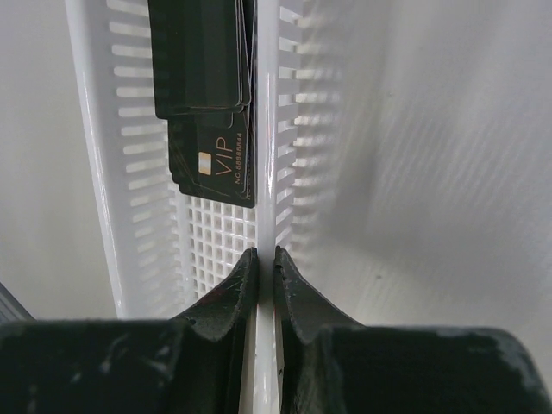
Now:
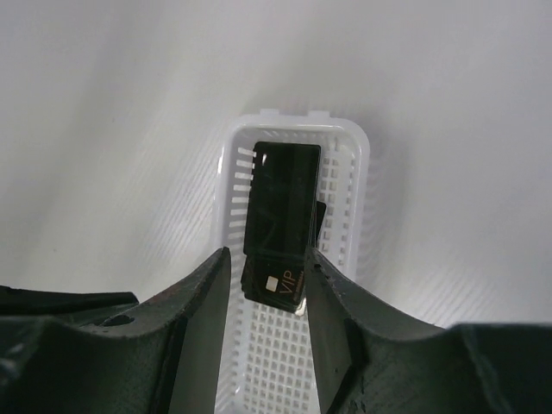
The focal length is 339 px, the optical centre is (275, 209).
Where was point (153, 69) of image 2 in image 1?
out of view
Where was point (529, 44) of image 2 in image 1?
out of view
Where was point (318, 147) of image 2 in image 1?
out of view
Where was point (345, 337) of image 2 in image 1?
on the gripper
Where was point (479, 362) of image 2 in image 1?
on the gripper
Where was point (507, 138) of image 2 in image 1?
out of view
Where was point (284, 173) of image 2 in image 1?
out of view
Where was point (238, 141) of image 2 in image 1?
out of view
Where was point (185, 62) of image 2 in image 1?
out of view
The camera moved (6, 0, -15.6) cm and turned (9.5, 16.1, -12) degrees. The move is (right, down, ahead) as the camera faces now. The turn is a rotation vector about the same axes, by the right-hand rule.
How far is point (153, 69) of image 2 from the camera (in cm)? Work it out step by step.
Same point in image 1: out of view, so can't triangulate
Estimated depth ≈ 30.6 cm
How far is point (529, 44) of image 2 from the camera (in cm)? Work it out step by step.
Same point in image 1: out of view, so can't triangulate
Estimated depth ≈ 21.4 cm
